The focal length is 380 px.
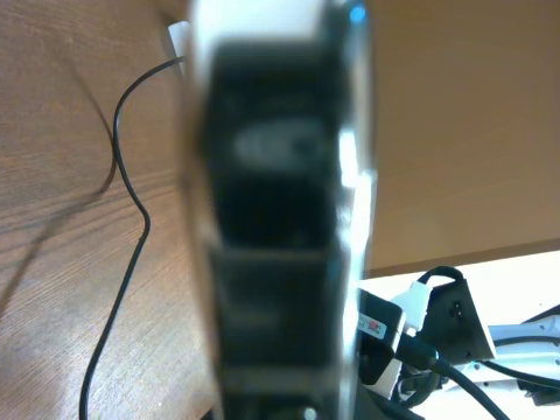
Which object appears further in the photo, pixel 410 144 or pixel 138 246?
pixel 410 144

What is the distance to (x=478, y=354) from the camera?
0.24 meters

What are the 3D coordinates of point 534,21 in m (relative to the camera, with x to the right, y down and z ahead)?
(0.561, -0.415, 0.789)

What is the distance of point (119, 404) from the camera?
0.32 m

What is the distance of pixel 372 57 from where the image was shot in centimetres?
86.0

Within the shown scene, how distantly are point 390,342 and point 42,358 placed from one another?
0.759 feet

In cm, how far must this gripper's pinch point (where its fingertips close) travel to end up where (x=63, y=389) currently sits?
25.2

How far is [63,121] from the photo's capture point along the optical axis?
330 mm

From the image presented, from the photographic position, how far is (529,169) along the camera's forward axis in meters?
0.85

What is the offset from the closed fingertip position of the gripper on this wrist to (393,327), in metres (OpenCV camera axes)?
(0.048, 0.021, 0.080)

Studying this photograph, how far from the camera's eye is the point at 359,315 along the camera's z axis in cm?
17.7

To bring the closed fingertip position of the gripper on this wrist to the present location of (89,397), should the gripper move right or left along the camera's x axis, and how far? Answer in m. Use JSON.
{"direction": "left", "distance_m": 0.147}

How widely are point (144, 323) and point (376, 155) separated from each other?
2.289 feet

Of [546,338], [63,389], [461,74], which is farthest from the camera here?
[461,74]

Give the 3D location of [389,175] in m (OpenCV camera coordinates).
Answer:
(0.270, -0.085, 0.918)

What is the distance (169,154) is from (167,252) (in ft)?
0.43

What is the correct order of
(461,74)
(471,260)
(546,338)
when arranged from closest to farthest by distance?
(546,338)
(461,74)
(471,260)

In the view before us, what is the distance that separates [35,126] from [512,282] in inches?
112.17

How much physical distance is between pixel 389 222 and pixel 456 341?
0.72 m

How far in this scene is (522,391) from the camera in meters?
0.41

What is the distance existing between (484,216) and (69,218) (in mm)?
891

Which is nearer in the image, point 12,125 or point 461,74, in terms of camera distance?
point 12,125

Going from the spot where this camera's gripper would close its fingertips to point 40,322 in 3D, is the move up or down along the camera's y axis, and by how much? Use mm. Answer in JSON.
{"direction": "down", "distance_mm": 43}

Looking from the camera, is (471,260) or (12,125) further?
(471,260)

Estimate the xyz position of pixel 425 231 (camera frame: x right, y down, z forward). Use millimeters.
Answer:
(369, 54, 936)

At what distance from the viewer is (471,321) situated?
24.5 cm

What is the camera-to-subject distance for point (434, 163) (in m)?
0.89
